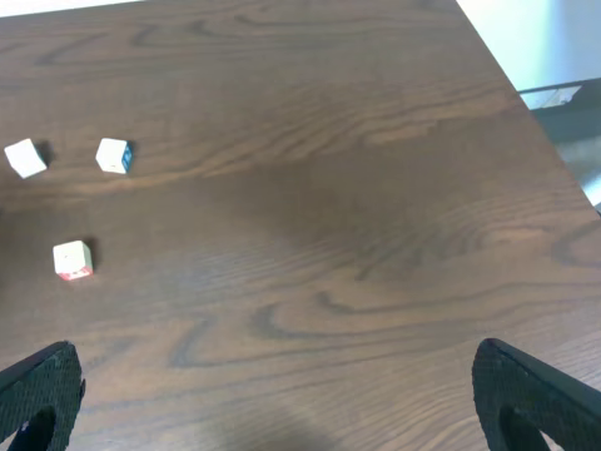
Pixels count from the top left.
Side to side, the width of the cube at (114,154) is about 41 mm.
A string stretched from the block at (71,252) to the cube at (114,154) would measure 130 mm.
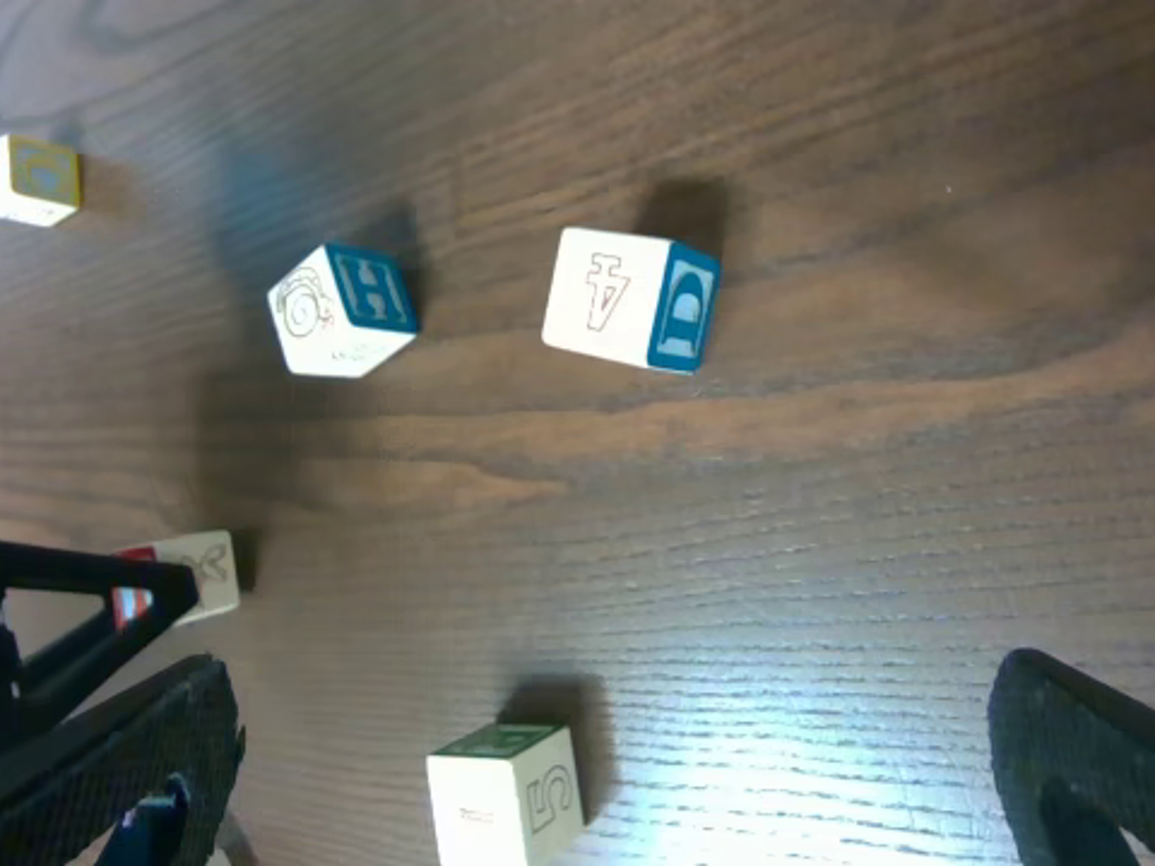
Side to side, the width of the block at (634,287) is about 29 mm.
A string stretched from the cube at (504,773) to the block at (634,287) would measure 127 mm.
